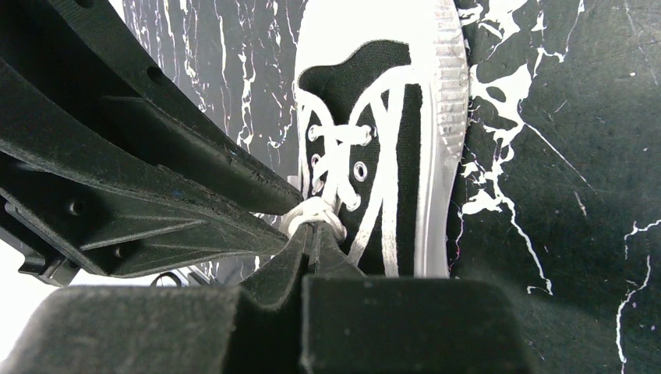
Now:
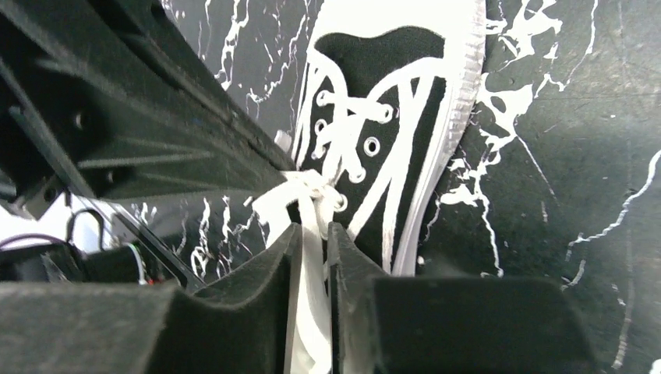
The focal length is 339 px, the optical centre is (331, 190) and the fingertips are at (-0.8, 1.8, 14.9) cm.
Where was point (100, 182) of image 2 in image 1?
[109, 260]
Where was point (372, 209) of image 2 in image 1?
[368, 236]
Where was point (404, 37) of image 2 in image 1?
[368, 54]
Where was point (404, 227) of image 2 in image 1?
[416, 250]
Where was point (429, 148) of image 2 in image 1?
[421, 160]
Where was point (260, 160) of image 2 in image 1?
[251, 219]
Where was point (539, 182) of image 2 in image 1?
[565, 171]
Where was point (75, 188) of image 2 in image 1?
[86, 268]
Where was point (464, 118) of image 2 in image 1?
[458, 118]
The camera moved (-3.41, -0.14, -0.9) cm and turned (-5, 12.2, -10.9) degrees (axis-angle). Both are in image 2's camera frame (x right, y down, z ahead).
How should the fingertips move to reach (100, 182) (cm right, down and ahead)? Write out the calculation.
In image 1: (109, 260)
Lens distortion: small
Corrected for the turn = (109, 260) rotated by (5, -12.2, 10.9) degrees = (-18, 182)
Parallax in x = -18 − 100 = -118 px
Pixels from centre = -18 − 331 = -349 px
Depth = (focal length × move right − pixels from centre × move ahead) / parallax = (339 × (-3.41) − (-349) × (-0.9)) / (-118) = (-1155.99 − 314.1) / (-118) = -1470.09 / (-118) = 12.5 cm
Right of the camera = (x − centre x) × depth / focal length = (100 − 331) × 12.5 / 339 = -8.5 cm
Down from the camera = (y − centre y) × depth / focal length = (182 − 190) × 12.5 / 339 = -0.3 cm
Offset = (right, down, depth) − fingertips = (-8.5, -0.3, 12.5) − (-0.8, 1.8, 14.9) = (-7.7, -2.1, -2.4) cm
Between the fingers? no
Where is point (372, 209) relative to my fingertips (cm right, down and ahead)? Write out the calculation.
In image 1: (368, 236)
Lens distortion: small
Corrected for the turn = (368, 236) rotated by (5, -12.2, 10.9) degrees = (289, 206)
Parallax in x = 289 − 372 = -83 px
Pixels from centre = 289 − 331 = -42 px
Depth = (focal length × move right − pixels from centre × move ahead) / parallax = (339 × (-3.41) − (-42) × (-0.9)) / (-83) = (-1155.99 − 37.8) / (-83) = -1193.79 / (-83) = 14.4 cm
Right of the camera = (x − centre x) × depth / focal length = (372 − 331) × 14.4 / 339 = 1.7 cm
Down from the camera = (y − centre y) × depth / focal length = (209 − 190) × 14.4 / 339 = 0.8 cm
Offset = (right, down, depth) − fingertips = (1.7, 0.8, 14.4) − (-0.8, 1.8, 14.9) = (2.5, -1.0, -0.5) cm
Between the fingers? maybe
